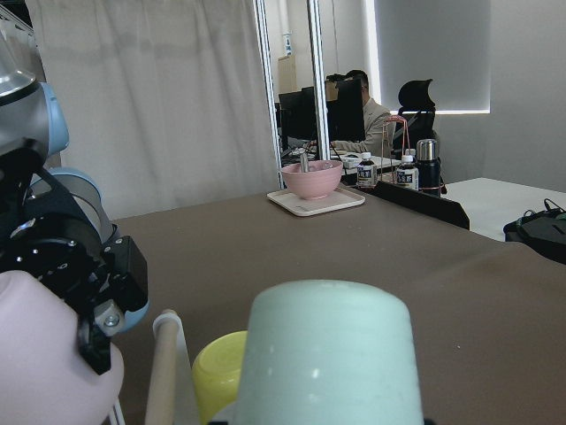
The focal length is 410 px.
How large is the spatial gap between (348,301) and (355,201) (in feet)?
3.428

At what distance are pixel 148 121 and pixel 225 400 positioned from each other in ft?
5.777

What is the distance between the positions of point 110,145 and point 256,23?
2.804 ft

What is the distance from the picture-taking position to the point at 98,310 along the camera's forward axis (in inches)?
9.78

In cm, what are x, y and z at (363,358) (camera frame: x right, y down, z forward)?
(2.2, 4.0, 11.2)

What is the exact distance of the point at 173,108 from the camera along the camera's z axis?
1.851 m

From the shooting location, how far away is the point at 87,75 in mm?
1720

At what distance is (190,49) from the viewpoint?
5.990ft

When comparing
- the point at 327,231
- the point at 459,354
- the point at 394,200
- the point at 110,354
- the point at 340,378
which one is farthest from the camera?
the point at 394,200

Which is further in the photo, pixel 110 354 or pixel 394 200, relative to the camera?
pixel 394 200

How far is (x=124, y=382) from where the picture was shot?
1.670 feet

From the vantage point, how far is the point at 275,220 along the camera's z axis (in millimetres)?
1106

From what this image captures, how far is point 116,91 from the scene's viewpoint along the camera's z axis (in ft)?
5.787

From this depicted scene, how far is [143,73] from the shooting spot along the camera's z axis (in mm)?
1779

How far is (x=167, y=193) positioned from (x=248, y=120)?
518 millimetres

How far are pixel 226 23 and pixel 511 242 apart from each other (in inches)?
61.64

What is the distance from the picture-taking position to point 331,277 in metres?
0.729

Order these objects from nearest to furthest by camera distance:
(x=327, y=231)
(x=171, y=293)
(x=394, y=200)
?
1. (x=171, y=293)
2. (x=327, y=231)
3. (x=394, y=200)

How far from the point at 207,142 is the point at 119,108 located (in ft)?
1.323

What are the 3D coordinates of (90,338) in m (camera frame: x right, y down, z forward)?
(-0.107, 0.071, 0.227)

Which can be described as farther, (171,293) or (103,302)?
(171,293)

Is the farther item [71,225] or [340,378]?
[71,225]

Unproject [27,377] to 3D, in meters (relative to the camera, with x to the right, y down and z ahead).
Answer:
(-0.126, 0.082, 0.200)
